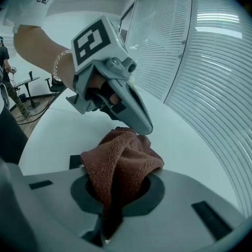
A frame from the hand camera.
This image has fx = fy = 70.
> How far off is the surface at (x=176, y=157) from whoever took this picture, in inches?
7.4 in
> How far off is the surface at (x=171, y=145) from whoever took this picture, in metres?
0.221 m
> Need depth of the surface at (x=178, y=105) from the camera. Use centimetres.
40.1 cm
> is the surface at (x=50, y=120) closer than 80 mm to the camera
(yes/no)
no
